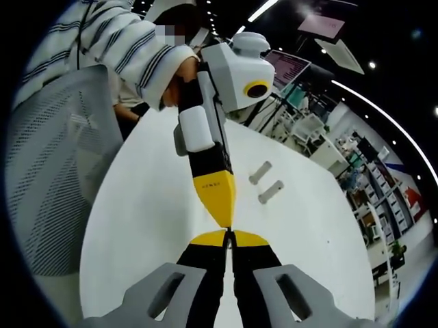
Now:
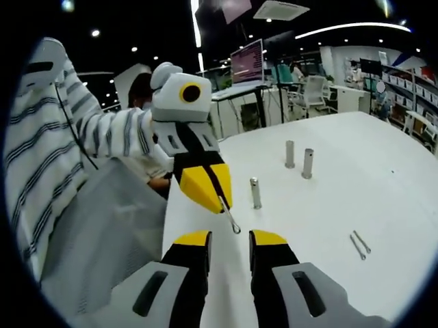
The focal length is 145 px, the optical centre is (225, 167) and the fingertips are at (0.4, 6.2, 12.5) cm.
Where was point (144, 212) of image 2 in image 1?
[93, 132]
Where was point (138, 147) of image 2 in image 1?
[138, 72]
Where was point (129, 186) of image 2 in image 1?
[97, 103]
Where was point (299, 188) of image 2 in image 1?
[250, 207]
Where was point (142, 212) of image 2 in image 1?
[90, 132]
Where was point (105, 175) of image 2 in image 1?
[82, 80]
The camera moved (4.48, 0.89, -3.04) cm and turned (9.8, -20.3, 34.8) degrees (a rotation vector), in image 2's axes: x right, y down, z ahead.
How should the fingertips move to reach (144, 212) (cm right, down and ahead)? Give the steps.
Same point in image 1: (93, 132)
Lens distortion: too large to triangulate
Depth by eye ≈ 26.2 cm
Right of the camera ≈ -17.4 cm
Down from the camera ≈ 9.6 cm
From the fingertips = (right, down, depth) - fingertips = (-17.4, 9.6, 26.2) - (0.4, 6.2, 12.5) = (-17.8, 3.4, 13.7) cm
Between the fingers? no
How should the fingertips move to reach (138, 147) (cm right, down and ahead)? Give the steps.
Same point in image 1: (138, 72)
Lens distortion: too large to triangulate
Depth by eye ≈ 24.1 cm
Right of the camera ≈ -16.8 cm
Down from the camera ≈ -3.8 cm
From the fingertips = (right, down, depth) - fingertips = (-16.8, -3.8, 24.1) - (0.4, 6.2, 12.5) = (-17.2, -10.0, 11.6) cm
Between the fingers? no
